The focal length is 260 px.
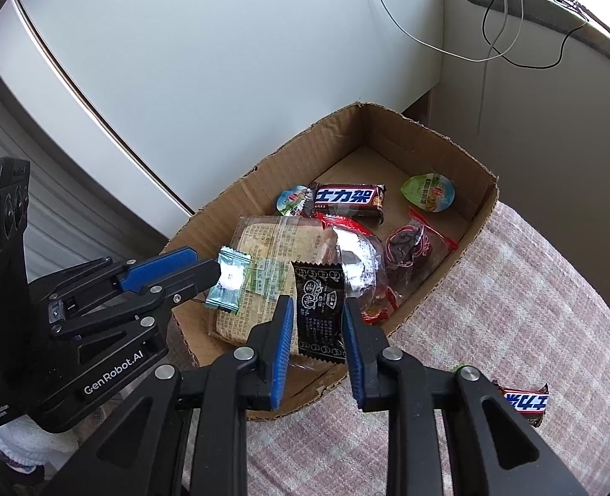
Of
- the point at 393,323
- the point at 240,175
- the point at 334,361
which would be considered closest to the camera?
the point at 334,361

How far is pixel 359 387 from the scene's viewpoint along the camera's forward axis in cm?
6.8

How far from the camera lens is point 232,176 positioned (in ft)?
0.986

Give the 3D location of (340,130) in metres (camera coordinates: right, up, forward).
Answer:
(0.036, 0.121, 0.250)

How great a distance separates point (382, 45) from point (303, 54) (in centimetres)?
16.5

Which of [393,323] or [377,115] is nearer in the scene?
[393,323]

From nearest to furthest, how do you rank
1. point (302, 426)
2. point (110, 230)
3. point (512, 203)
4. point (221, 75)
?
1. point (302, 426)
2. point (221, 75)
3. point (110, 230)
4. point (512, 203)

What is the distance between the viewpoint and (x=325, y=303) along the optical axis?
0.118 m

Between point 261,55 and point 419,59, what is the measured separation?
0.365 metres

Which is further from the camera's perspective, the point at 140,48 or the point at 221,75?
the point at 221,75

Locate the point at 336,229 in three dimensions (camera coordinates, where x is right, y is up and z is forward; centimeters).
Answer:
(2.2, 1.3, 18.2)

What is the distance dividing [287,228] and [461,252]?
0.131 m

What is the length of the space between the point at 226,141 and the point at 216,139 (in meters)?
0.014

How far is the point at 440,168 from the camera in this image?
21.0 centimetres

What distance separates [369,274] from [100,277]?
0.181 m

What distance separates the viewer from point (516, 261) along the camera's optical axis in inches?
7.33

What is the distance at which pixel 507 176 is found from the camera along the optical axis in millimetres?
494

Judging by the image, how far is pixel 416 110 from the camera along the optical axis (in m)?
0.589

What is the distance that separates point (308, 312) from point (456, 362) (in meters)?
0.146

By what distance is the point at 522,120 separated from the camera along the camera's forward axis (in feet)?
1.181

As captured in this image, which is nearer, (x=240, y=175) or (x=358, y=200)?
(x=358, y=200)

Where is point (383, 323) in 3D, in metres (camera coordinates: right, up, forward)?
(0.057, -0.055, 0.178)

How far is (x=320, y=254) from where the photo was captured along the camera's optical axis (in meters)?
0.194
